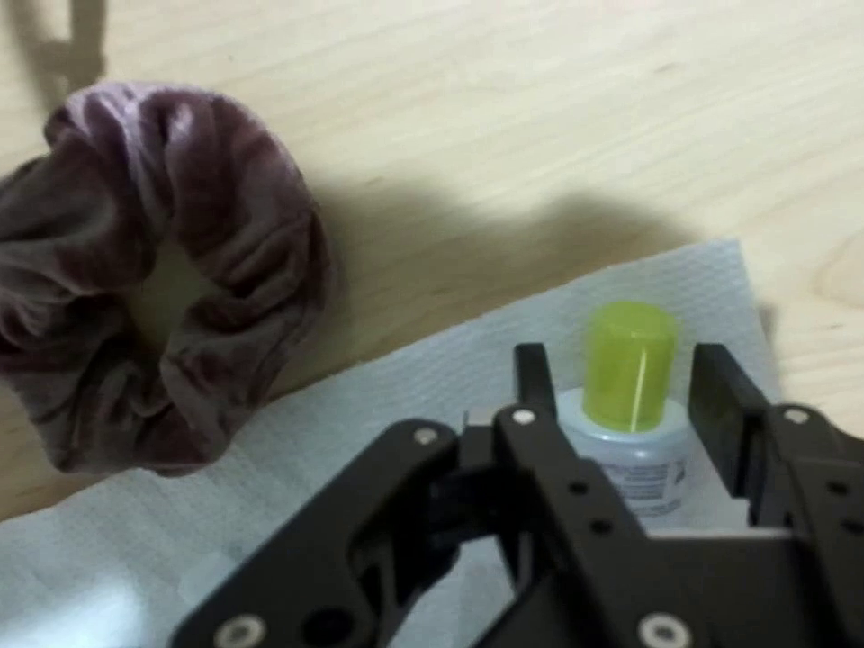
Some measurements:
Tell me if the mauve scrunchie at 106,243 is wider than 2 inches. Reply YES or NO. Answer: YES
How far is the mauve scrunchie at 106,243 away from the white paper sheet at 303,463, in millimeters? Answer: 86
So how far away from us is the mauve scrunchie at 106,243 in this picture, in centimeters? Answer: 14
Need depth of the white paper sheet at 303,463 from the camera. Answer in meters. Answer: 0.20
